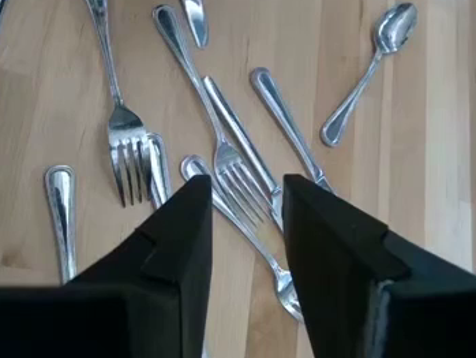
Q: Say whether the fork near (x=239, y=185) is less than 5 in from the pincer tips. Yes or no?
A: No.
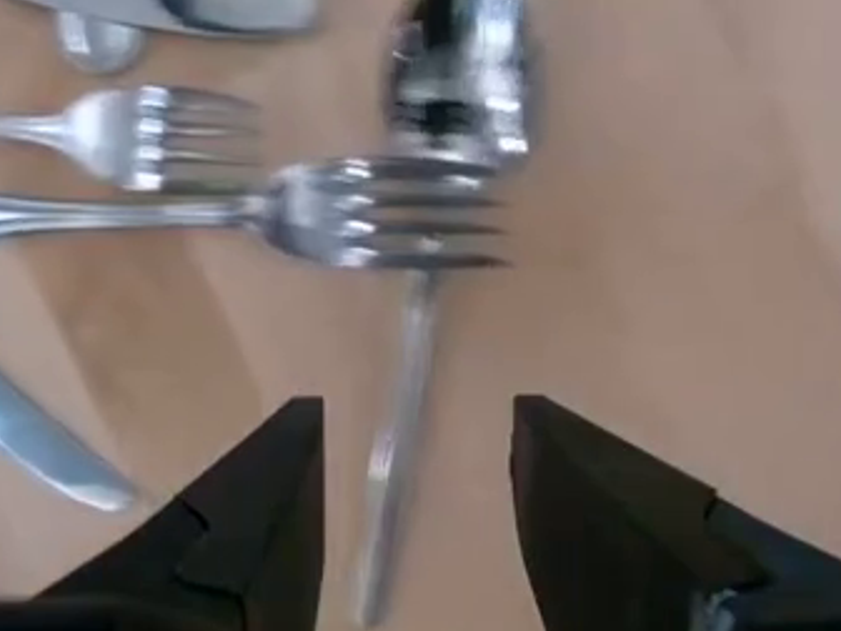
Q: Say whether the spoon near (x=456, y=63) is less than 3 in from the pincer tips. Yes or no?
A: No.
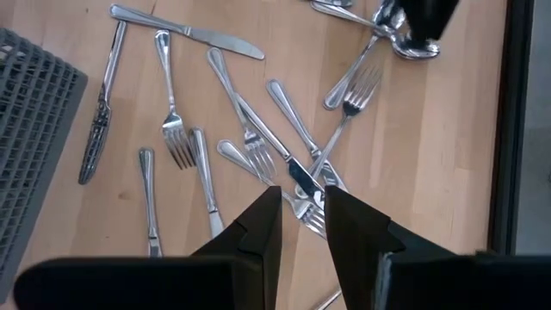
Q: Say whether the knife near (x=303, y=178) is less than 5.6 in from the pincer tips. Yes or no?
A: No.
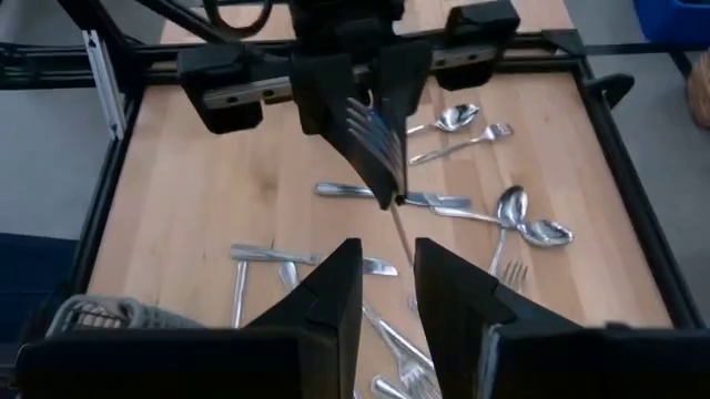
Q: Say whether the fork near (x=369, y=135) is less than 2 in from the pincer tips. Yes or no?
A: No.
